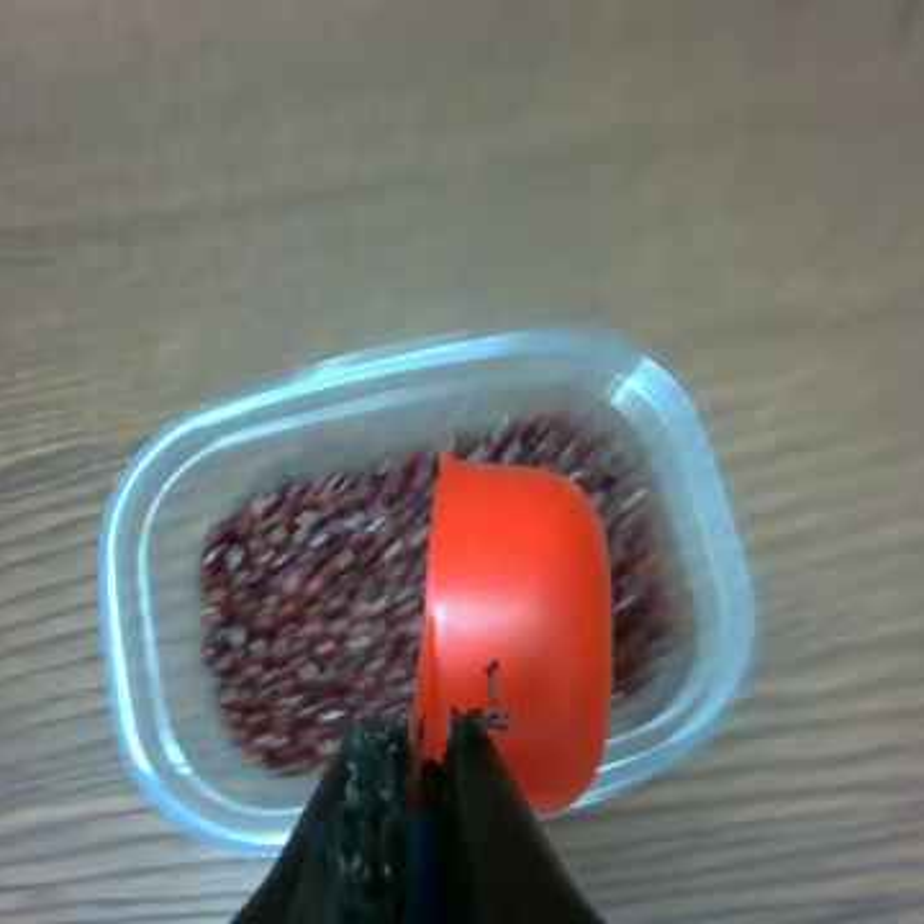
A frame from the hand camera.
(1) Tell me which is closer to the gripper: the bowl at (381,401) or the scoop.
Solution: The scoop is the nearer one.
